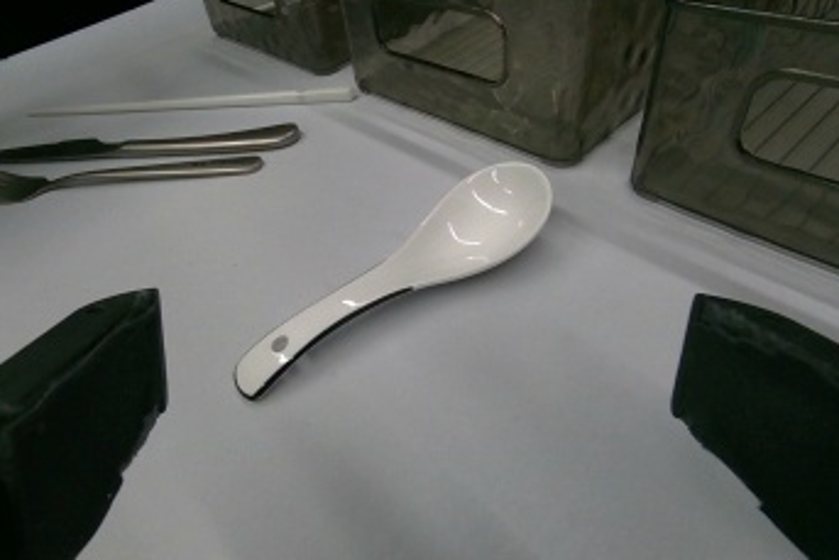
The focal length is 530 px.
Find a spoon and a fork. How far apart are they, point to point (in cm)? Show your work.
Spoon: at (487, 216), depth: about 20.7 cm
Fork: at (6, 187), depth: about 30.6 cm
Gap across the image: about 25.7 cm
Depth gap = 30.6 - 20.7 = 9.9 cm
Straight-line distance = sqrt(gap across the image^2 + depth gap^2) = sqrt(25.7^2 + 9.9^2) = 27.5 cm
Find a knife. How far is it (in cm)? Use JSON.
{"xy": [272, 138], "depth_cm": 29.0}
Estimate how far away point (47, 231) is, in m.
0.275
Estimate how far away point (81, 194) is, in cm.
29.4
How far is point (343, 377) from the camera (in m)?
0.179
